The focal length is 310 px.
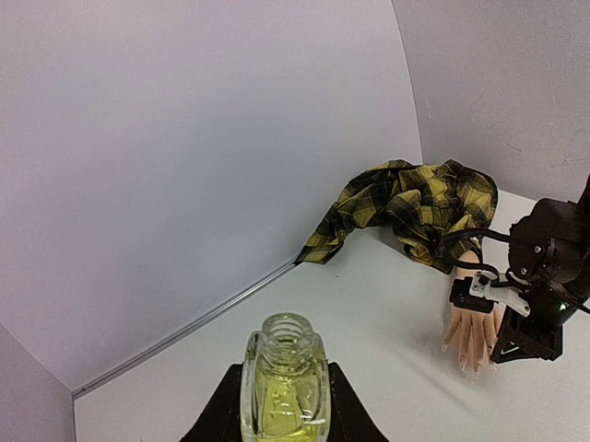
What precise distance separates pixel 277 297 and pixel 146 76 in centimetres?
49.2

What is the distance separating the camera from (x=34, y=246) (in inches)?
17.34

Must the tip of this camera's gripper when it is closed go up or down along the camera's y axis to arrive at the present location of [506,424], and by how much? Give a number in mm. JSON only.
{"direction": "down", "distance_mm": 213}

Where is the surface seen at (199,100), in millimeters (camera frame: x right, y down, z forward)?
(-159, -209, 532)

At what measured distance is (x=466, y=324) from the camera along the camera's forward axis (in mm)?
385

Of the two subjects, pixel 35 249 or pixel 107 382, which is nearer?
pixel 35 249

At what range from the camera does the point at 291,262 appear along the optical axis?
29.13 inches

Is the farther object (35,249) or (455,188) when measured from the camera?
(455,188)

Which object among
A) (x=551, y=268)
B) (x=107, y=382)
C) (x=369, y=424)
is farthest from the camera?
(x=107, y=382)

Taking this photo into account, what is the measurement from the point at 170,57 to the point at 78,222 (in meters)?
0.334

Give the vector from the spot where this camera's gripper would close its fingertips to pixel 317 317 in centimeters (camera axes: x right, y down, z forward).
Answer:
(5.6, 13.4, 45.8)

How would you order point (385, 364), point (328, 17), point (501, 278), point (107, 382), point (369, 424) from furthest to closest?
point (328, 17)
point (107, 382)
point (385, 364)
point (501, 278)
point (369, 424)

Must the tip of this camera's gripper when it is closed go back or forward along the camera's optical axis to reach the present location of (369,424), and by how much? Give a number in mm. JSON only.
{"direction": "back", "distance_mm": 33}

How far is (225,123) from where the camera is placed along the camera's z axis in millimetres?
572

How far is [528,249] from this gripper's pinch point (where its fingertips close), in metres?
0.234

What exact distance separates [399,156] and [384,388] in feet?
2.132

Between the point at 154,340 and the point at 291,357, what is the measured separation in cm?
66.1

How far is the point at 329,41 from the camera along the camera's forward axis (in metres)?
0.627

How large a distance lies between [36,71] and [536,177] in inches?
41.54

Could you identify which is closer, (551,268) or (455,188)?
(551,268)

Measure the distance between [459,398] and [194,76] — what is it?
66.3 centimetres

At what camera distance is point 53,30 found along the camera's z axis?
35.6 cm

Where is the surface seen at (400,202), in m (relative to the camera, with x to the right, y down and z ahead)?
(0.227, -0.027, 0.599)

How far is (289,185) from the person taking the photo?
0.687m

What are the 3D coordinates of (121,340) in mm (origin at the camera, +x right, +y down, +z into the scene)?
(-358, 269, 578)

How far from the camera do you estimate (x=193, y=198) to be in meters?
0.582

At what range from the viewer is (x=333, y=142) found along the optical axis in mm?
714
